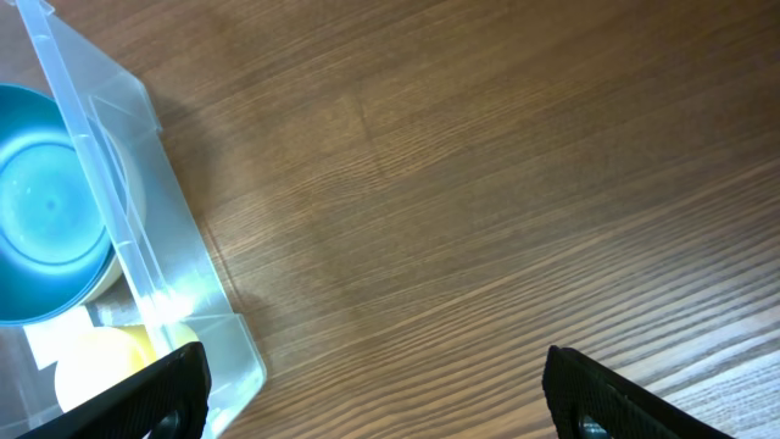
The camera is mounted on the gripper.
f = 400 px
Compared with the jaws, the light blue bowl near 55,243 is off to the left.
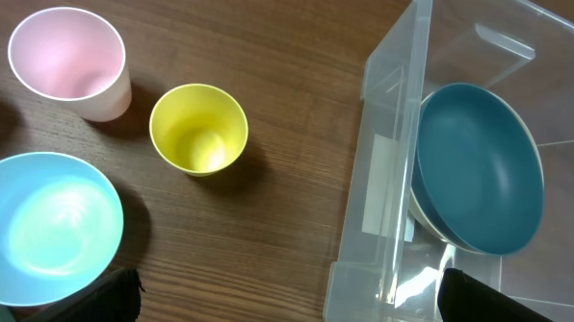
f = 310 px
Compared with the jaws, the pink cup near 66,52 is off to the left.
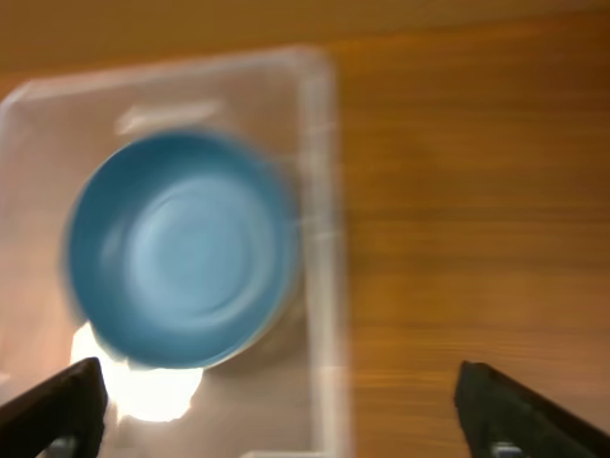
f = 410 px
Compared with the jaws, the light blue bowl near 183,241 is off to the left.
